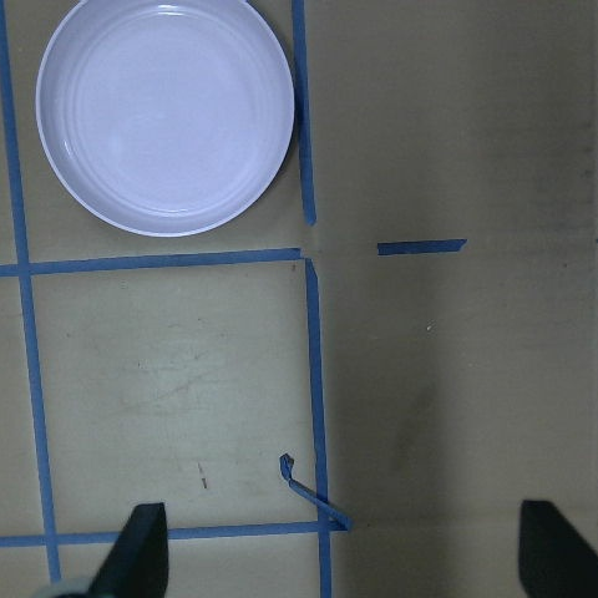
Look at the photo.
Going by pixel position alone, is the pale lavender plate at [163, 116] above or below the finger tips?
In the picture, the pale lavender plate at [163, 116] is above the finger tips.

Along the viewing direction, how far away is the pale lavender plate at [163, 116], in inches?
About 18.2 inches from the camera.

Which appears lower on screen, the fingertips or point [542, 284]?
In the image, the fingertips appear lower than point [542, 284].

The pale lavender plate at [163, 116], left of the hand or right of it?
Should be left.

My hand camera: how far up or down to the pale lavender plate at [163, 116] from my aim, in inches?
6.8 inches up in the tool frame.

